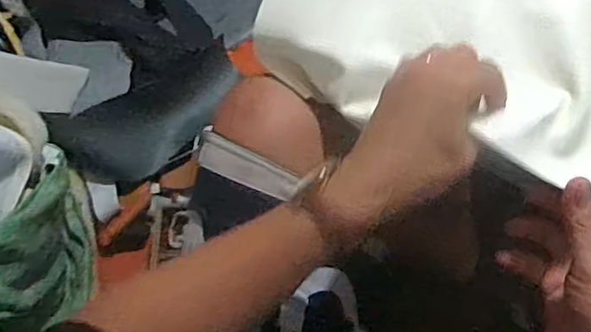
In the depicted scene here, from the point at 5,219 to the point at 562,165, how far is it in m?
0.540

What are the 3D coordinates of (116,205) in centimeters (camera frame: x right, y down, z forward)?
(-24.9, 5.3, 91.4)

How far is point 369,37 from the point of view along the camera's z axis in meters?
0.487

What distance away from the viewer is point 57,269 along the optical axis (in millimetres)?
781

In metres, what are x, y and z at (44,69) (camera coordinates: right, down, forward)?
(-0.303, -0.124, 0.791)

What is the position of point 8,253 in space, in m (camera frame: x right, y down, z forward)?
(-0.277, 0.084, 0.658)

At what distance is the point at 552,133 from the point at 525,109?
27 mm

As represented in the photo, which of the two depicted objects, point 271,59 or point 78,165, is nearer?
point 271,59

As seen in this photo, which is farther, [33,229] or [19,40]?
[19,40]

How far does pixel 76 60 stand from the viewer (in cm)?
92.9

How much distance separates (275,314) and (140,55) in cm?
54.0

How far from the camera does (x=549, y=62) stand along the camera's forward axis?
0.426 metres

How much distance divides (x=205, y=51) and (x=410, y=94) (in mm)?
640

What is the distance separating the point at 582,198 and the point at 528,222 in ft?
0.294

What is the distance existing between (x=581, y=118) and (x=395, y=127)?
5.86 inches

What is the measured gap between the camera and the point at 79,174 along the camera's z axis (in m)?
0.881

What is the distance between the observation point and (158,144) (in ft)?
3.055

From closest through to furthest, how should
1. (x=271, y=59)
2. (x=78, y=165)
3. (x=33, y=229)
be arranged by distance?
(x=271, y=59)
(x=33, y=229)
(x=78, y=165)

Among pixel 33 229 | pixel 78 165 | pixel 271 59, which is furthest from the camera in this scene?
pixel 78 165

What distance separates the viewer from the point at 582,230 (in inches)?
14.20

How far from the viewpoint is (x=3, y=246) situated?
0.652 m

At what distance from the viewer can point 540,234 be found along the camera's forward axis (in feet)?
1.454
